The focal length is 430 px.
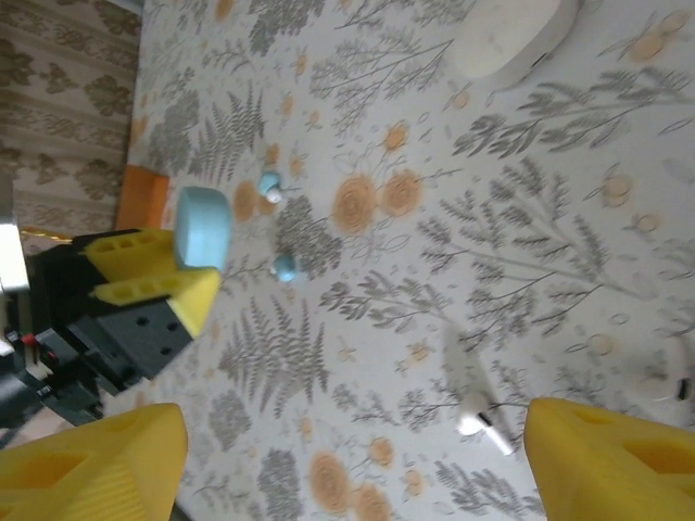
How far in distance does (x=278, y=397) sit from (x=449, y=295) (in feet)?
0.58

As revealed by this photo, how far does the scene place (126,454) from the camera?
0.07 meters

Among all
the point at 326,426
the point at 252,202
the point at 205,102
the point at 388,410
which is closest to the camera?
the point at 388,410

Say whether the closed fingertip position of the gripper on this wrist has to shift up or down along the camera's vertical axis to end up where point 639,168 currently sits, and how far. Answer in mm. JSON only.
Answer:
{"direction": "up", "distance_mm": 74}

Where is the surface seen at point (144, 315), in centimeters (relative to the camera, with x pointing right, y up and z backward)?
(-10.4, -2.8, -21.4)

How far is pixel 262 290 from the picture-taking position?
1.208 ft

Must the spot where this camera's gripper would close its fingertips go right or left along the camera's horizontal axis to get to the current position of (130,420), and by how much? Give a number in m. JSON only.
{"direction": "left", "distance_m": 0.044}

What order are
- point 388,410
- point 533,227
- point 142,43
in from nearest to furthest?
1. point 533,227
2. point 388,410
3. point 142,43

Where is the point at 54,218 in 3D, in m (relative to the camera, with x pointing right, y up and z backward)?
(-0.466, 0.065, -0.660)

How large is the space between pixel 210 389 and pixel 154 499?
364 millimetres

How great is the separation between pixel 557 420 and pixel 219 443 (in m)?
0.39

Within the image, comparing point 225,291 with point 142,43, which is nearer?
point 225,291

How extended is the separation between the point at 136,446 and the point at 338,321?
0.746 feet

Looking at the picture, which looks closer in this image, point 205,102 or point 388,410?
point 388,410

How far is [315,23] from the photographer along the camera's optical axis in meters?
0.34

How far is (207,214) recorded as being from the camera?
233mm

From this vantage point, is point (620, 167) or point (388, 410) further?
point (388, 410)

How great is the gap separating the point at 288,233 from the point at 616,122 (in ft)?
0.78

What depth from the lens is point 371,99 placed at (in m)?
0.29

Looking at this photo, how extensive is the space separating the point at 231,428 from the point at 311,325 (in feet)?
0.48

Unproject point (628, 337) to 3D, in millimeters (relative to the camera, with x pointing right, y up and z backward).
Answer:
(117, -32, -176)

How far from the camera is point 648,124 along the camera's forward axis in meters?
0.18

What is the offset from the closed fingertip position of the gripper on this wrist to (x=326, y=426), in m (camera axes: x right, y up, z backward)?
(-0.018, -0.082, -0.207)

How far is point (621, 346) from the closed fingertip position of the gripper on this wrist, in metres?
0.14

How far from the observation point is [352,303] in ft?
0.95

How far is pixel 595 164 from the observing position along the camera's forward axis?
0.19 meters

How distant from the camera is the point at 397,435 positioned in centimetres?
25.5
